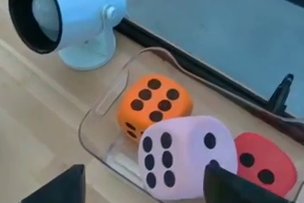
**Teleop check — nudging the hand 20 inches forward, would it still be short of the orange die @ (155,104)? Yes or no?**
No

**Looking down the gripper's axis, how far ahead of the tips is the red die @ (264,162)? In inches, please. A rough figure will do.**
Roughly 8 inches ahead of the tips.

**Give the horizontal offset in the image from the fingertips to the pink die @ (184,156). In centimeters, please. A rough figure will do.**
Roughly 5 centimeters right.

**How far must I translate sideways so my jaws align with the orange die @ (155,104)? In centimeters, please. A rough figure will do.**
Something like 3 centimeters right.

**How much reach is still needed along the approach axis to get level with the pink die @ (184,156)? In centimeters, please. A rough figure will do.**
The pink die @ (184,156) is 16 centimeters ahead.

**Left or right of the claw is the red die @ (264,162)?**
Right.

